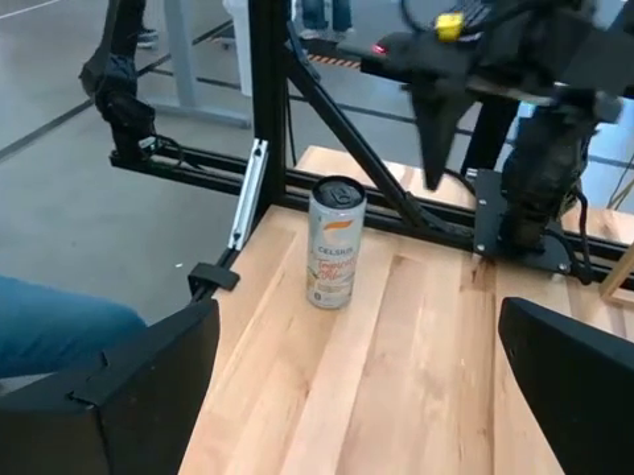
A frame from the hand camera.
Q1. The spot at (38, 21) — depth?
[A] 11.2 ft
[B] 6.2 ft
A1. A

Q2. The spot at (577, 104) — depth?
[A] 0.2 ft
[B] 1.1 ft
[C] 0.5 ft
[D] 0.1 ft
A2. B

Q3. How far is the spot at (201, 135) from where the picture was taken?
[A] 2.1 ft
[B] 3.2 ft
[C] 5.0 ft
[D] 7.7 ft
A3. D

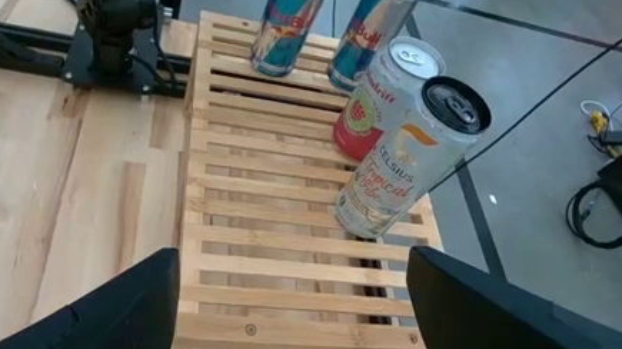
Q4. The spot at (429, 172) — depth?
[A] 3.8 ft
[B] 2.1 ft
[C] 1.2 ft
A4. C

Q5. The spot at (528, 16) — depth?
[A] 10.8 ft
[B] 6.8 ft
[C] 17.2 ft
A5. A

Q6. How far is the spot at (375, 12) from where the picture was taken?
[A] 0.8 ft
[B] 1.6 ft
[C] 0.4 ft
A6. B

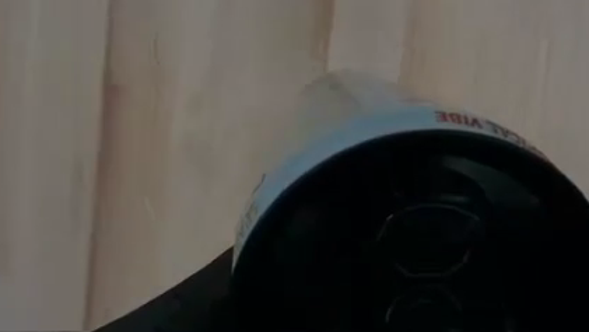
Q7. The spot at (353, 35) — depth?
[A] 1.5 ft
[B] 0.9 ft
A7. B

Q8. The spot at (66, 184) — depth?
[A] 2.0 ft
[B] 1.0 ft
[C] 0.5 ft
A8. B

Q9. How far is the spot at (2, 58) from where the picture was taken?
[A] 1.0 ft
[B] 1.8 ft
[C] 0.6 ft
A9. A

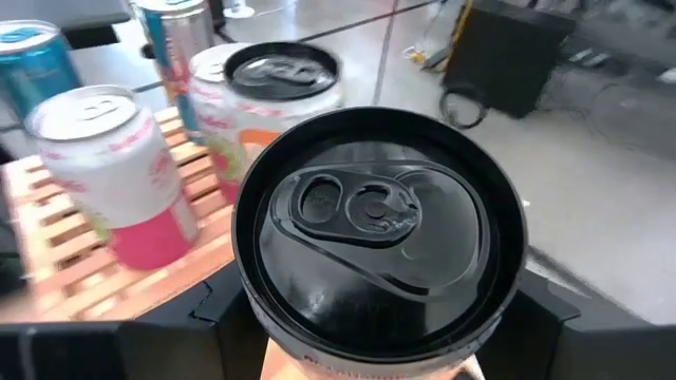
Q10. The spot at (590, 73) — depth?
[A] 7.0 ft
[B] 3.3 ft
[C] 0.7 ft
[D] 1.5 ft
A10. A

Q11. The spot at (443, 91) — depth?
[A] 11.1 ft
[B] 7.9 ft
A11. B

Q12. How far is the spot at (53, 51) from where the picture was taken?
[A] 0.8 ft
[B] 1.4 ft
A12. A

